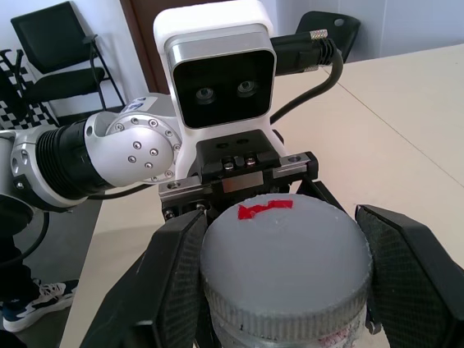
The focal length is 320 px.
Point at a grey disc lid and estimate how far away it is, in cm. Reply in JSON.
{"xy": [285, 270], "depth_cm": 8.2}
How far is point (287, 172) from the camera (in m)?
0.142
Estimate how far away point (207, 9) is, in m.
0.116
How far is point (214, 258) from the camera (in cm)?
8.7
